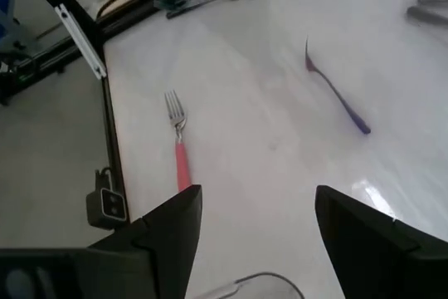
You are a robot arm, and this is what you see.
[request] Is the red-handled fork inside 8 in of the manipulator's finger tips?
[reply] No.
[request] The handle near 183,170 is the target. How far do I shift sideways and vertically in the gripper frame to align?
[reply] Move the gripper 3.4 in left and 4.3 in down.
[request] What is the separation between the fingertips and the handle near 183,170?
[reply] 11.7 in in a straight line.
